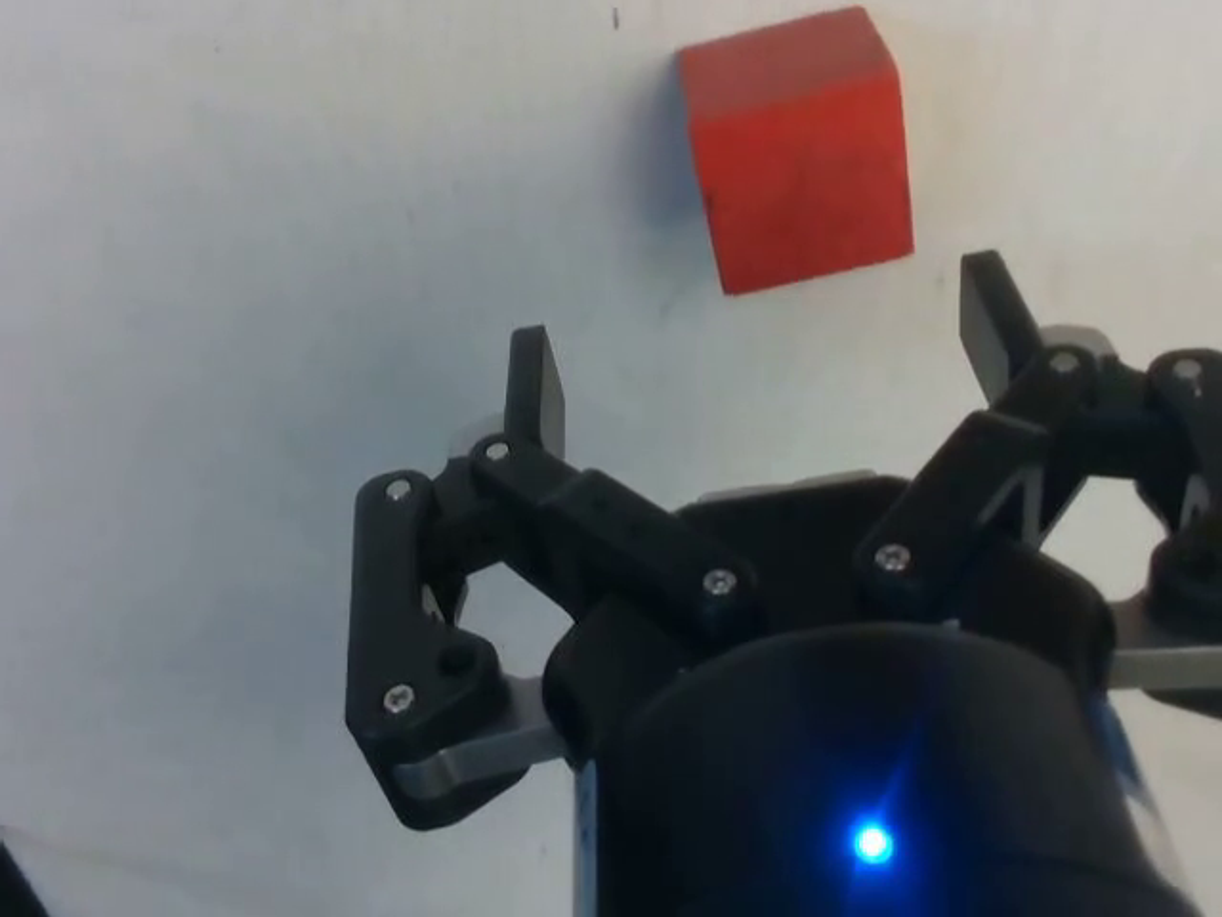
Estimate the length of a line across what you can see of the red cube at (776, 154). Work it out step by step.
Actual size ≈ 5.0 cm
Edge pixels: (696, 173), (904, 126)
Size in pixels = √((904 − 696)² + (173 − 126)²) = 213 px
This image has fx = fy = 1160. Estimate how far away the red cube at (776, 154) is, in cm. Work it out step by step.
Depth = focal length × actual size / size in pixels = 1160 × 5.0 / 213 = 27.2 cm
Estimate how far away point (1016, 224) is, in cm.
34.8
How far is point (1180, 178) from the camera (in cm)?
34.0
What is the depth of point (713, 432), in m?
0.393
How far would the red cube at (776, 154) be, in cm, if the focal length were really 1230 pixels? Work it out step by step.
Depth = focal length × actual size / size in pixels = 1230 × 5.0 / 213 = 28.9 cm
